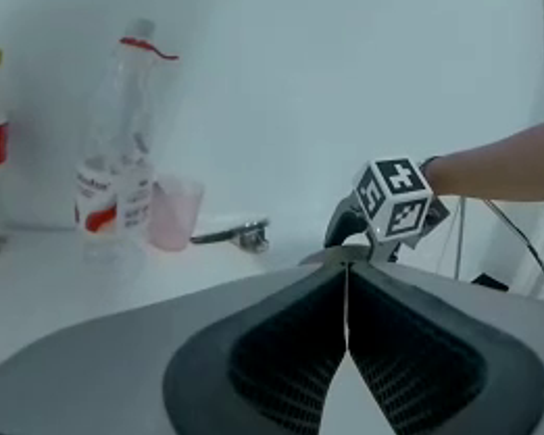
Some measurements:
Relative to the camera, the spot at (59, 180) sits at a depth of 0.416 m.
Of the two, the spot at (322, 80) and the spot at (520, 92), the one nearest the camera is the spot at (322, 80).
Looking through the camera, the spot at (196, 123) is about 0.477 m away.
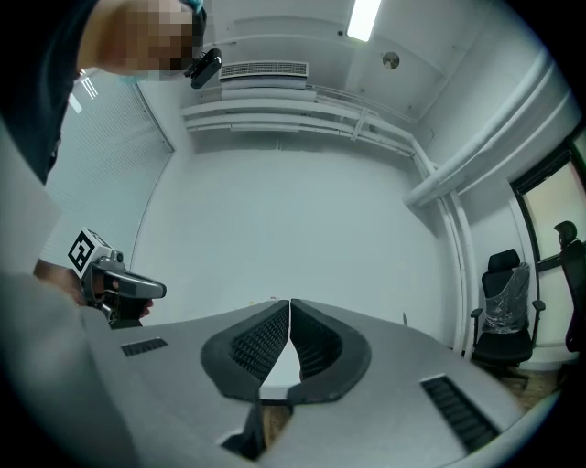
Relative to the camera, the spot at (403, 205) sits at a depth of 1.462 m.
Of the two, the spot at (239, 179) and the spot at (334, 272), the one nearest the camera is the spot at (334, 272).
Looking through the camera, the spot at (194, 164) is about 1.443 m away.
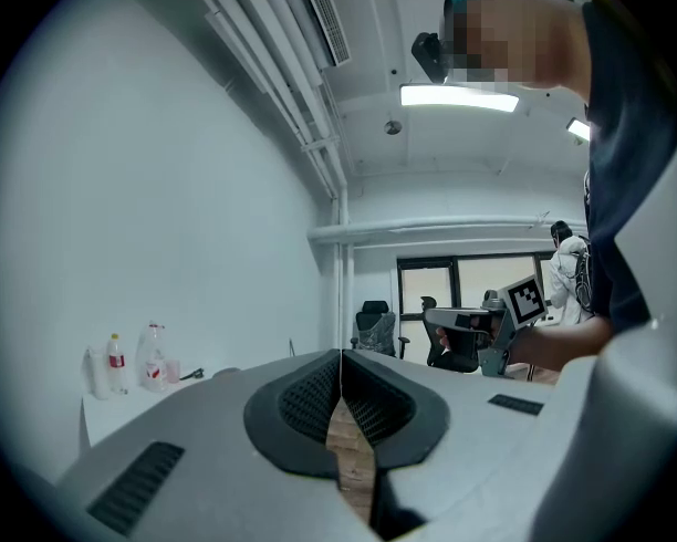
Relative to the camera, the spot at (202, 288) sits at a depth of 0.804 m.
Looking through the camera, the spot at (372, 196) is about 2.344 m away.
